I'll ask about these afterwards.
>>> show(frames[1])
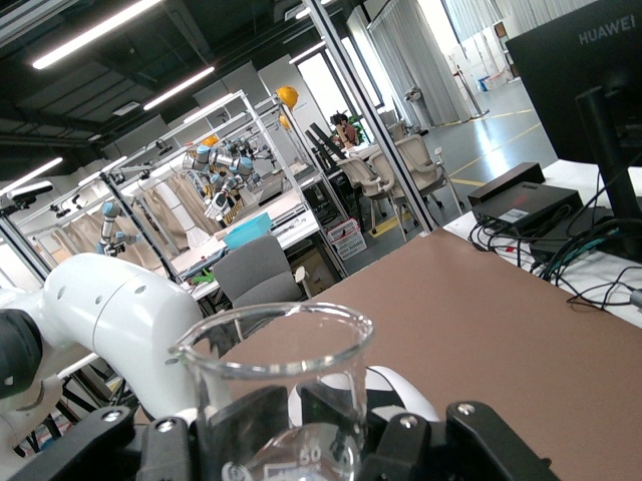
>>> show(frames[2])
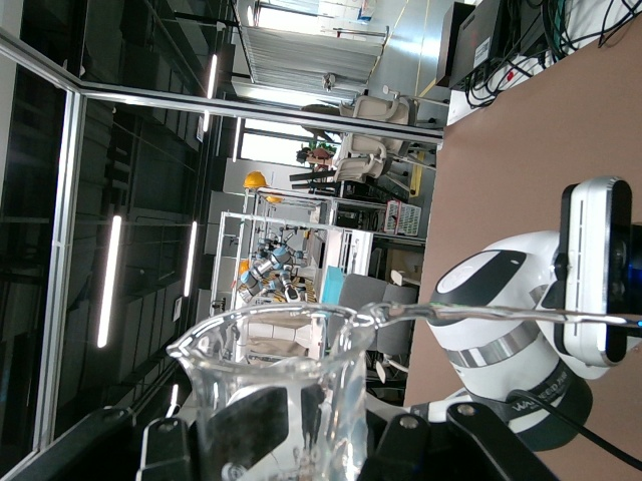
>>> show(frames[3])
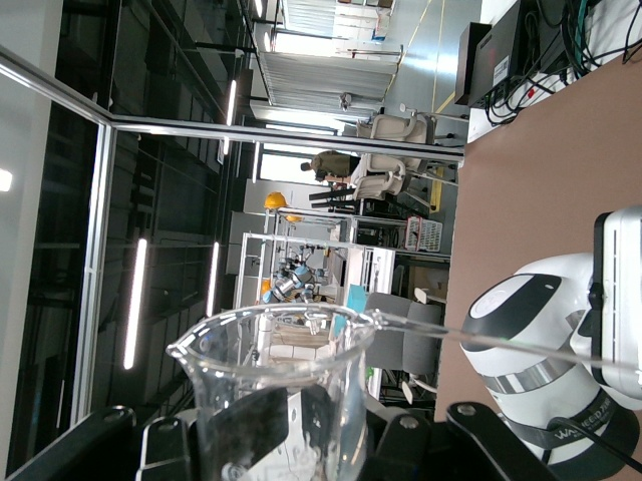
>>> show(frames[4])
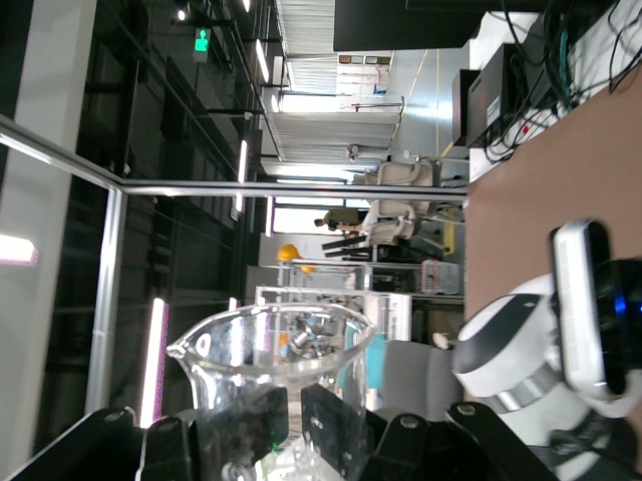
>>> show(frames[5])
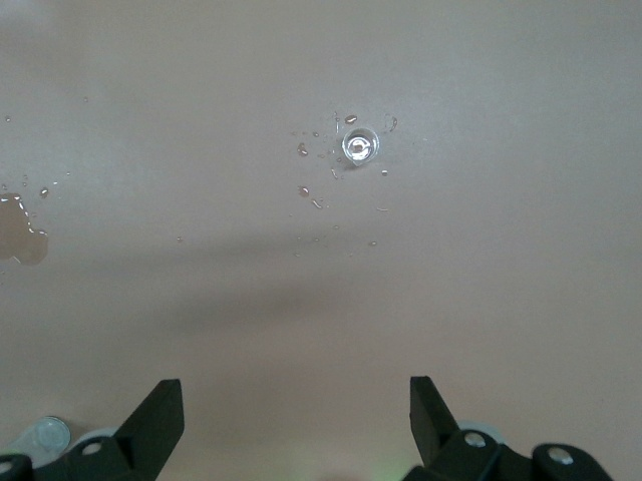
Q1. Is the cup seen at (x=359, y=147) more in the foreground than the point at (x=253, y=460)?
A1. Yep

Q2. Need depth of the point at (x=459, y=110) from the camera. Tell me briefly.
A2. Roughly 0.576 m from the viewpoint.

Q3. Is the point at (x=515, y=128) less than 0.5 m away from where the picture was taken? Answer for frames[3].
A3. Nope

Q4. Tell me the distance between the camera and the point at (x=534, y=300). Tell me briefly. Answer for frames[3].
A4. 0.345 m, roughly.

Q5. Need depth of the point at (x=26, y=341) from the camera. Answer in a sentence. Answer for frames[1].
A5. It's 0.353 m away.

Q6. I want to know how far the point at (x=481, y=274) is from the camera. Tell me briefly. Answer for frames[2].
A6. Roughly 0.347 m from the viewpoint.

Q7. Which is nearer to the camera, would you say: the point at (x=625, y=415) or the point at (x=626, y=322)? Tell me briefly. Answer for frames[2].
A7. The point at (x=626, y=322), it seems.

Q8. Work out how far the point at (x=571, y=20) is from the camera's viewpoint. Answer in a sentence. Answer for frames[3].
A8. The depth is 0.705 m.

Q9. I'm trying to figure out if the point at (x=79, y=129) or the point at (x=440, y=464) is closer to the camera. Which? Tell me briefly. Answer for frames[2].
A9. Looks like the point at (x=440, y=464).

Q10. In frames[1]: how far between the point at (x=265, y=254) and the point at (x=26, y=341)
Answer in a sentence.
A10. My estimate is 1.891 m.

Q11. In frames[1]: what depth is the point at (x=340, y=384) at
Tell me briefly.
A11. Close to 0.099 m.

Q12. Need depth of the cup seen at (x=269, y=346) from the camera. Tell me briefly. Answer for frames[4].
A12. Depth: 0.135 m.

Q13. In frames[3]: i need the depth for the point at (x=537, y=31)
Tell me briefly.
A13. 0.833 m or so.

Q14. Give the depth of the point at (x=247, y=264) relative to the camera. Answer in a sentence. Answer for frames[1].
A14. The depth is 2.245 m.

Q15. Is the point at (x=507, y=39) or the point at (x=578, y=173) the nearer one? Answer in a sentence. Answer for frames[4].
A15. I'd say the point at (x=578, y=173).

